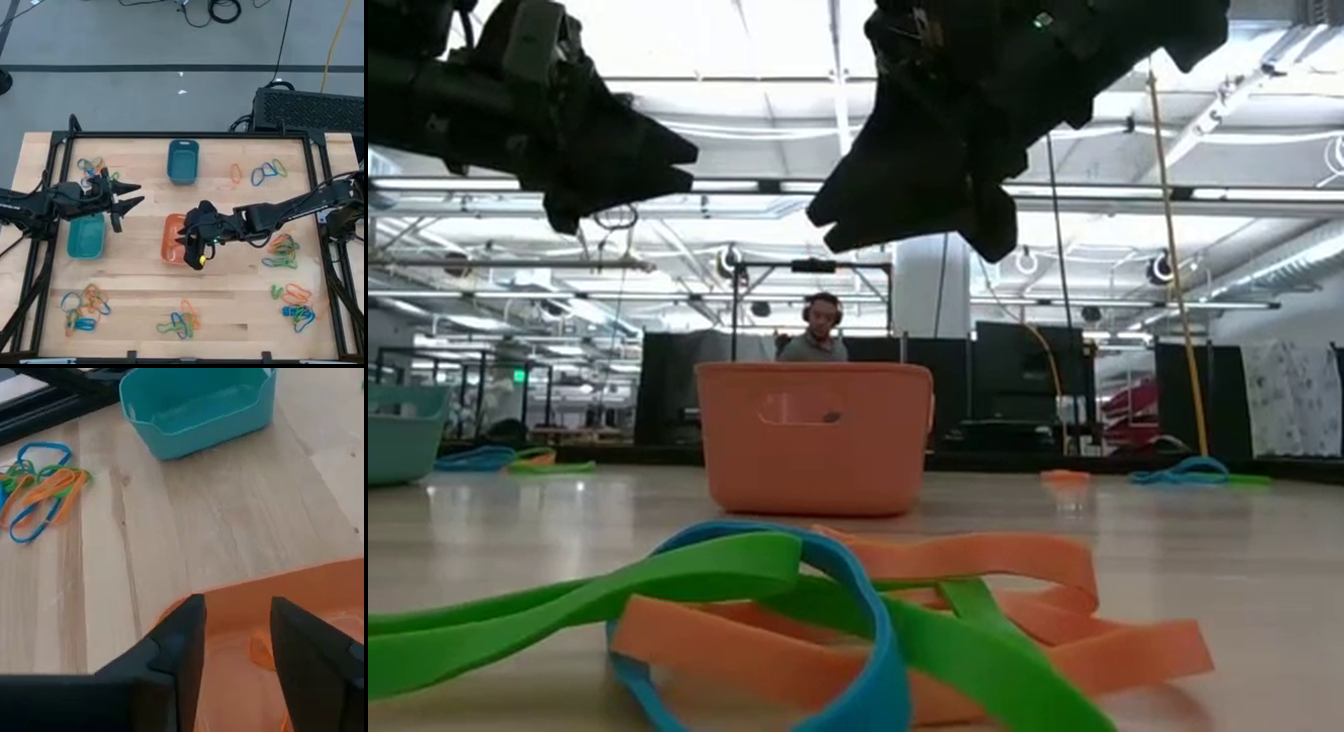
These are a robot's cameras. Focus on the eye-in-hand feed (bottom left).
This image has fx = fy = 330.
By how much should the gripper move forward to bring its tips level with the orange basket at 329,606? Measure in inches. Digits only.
3.8
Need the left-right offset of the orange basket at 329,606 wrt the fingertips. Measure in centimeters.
right: 6.9
